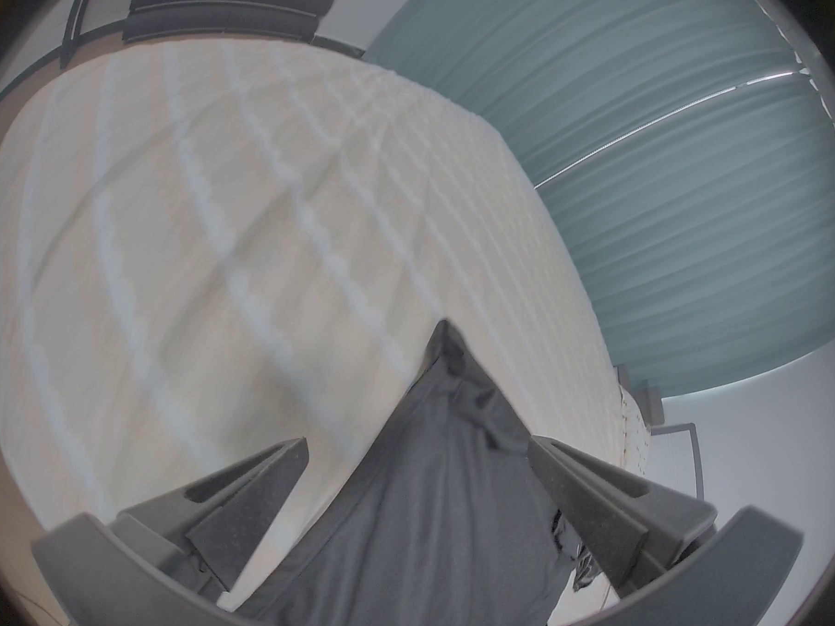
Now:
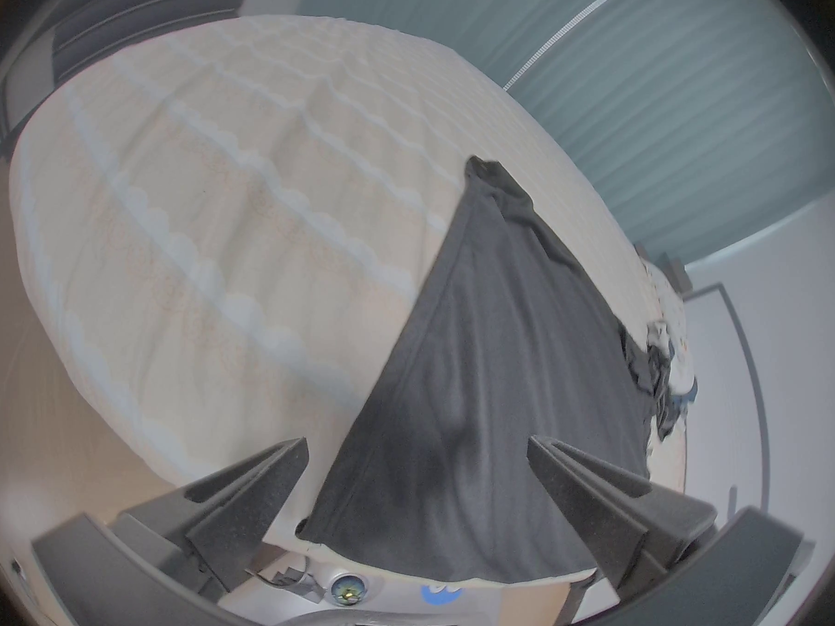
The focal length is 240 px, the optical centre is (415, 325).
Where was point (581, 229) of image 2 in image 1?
[558, 382]
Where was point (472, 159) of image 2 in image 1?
[443, 326]
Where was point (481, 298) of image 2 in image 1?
[372, 538]
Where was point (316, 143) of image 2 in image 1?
[227, 315]
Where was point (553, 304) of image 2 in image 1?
[474, 515]
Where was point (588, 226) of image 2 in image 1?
[569, 372]
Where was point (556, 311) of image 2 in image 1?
[474, 521]
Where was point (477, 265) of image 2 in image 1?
[382, 499]
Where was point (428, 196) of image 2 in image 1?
[355, 405]
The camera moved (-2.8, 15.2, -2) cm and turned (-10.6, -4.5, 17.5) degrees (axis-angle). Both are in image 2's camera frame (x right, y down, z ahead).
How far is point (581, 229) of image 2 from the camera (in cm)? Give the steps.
Match in image 1: (558, 382)
Lens distortion: too large to triangulate
Depth ~ 44.4 cm
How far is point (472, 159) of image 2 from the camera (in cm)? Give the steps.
Match in image 1: (443, 326)
Lens distortion: too large to triangulate
Depth ~ 25.5 cm
